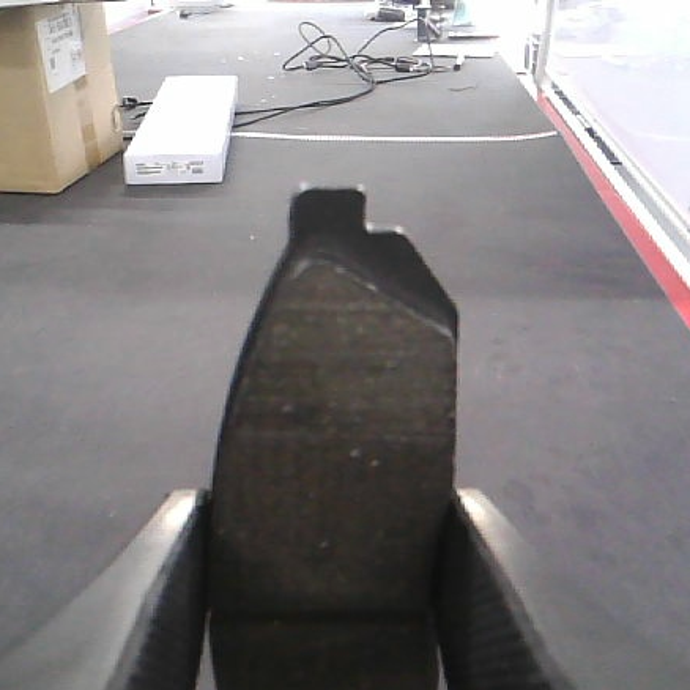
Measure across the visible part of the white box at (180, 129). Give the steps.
Actual size ≈ 14.4 cm
Edges: (137, 129), (230, 129)
Size in pixels = 230 - 137 = 93 px
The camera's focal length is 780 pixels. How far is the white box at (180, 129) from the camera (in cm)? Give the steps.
Depth = focal length * actual size / size in pixels = 780 * 14.4 / 93 = 120.8 cm
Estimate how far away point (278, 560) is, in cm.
11.9
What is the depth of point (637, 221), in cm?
98.4
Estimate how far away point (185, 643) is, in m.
0.096
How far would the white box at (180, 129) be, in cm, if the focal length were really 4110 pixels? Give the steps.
Depth = focal length * actual size / size in pixels = 4110 * 14.4 / 93 = 636.4 cm
